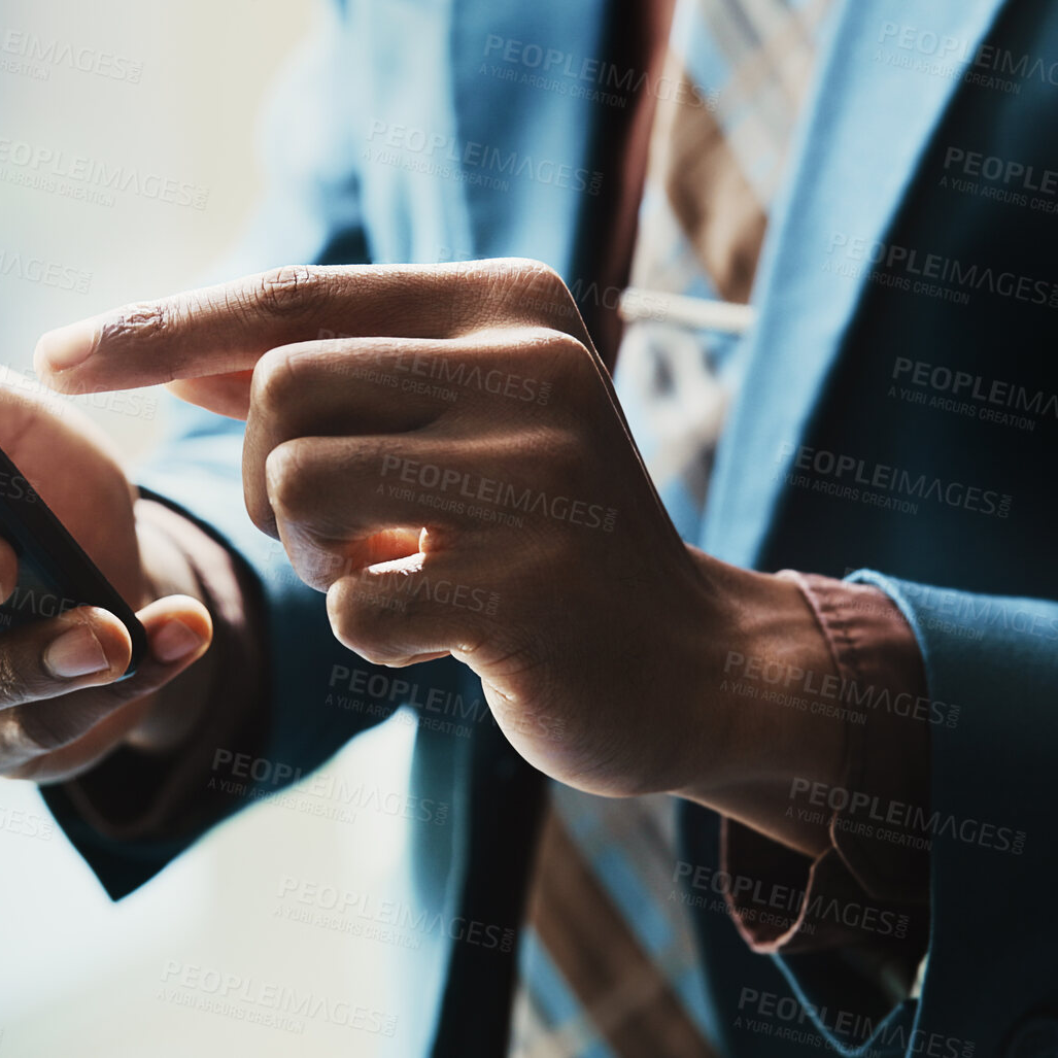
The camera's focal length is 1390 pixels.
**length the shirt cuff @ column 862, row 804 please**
Based on the photo, the length of the shirt cuff @ column 862, row 804 is estimated at 9 centimetres.

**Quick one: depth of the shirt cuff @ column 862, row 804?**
The shirt cuff @ column 862, row 804 has a depth from the camera of 35 centimetres.

